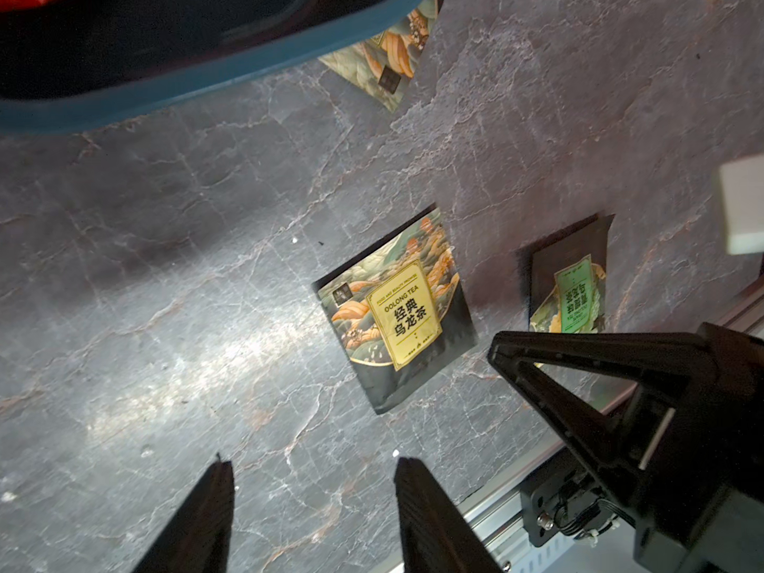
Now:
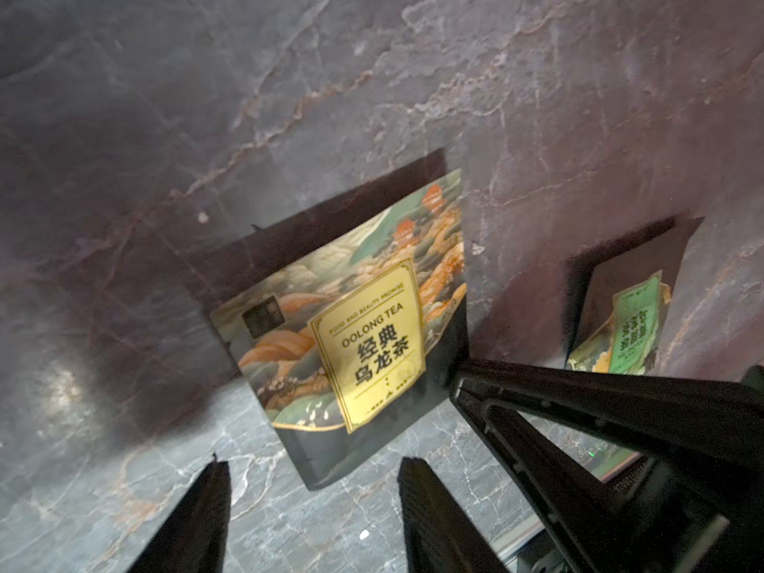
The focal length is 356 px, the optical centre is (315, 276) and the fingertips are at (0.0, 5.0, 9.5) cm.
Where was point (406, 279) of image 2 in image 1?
[418, 271]
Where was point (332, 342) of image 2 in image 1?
[379, 308]
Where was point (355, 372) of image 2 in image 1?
[394, 327]
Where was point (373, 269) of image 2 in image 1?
[397, 267]
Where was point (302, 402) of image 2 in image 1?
[366, 345]
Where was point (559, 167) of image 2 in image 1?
[497, 193]
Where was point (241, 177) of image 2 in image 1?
[313, 217]
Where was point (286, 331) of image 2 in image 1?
[354, 301]
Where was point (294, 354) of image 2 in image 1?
[359, 315]
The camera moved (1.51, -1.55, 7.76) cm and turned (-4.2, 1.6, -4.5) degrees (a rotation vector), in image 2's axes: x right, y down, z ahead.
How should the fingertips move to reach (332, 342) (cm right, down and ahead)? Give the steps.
Match in image 1: (379, 308)
Lens distortion: small
With the camera's turn undone = (379, 308) rotated by (4.2, -1.6, 4.5) degrees = (367, 286)
Disparity in y = 286 - 342 = -56 px
Pixels from centre = 286 - 276 = 10 px
Depth = (focal length * move down - pixels from centre * move ahead) / disparity = (356 * (-1.55) - 10 * 7.76) / (-56) = (-551.8 - 77.6) / (-56) = -629.4 / (-56) = 11.2 cm
Right of the camera: about 0.5 cm
Down from the camera: about 1.9 cm
From the fingertips = (right, down, depth) - fingertips = (0.5, 1.9, 11.2) - (0.0, 5.0, 9.5) = (0.5, -3.1, 1.7) cm
Would closing now pinch that exact spot? no
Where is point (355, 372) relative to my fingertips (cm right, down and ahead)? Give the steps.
Match in image 1: (394, 327)
Lens distortion: small
With the camera's turn undone = (394, 327) rotated by (4.2, -1.6, 4.5) degrees = (380, 306)
Disparity in y = 306 - 372 = -66 px
Pixels from centre = 306 - 276 = 30 px
Depth = (focal length * move down - pixels from centre * move ahead) / disparity = (356 * (-1.55) - 30 * 7.76) / (-66) = (-551.8 - 232.8) / (-66) = -784.6 / (-66) = 11.9 cm
Right of the camera: about 1.3 cm
Down from the camera: about 3.0 cm
From the fingertips = (right, down, depth) - fingertips = (1.3, 3.0, 11.9) - (0.0, 5.0, 9.5) = (1.3, -2.0, 2.4) cm
Would closing now pinch that exact spot? no
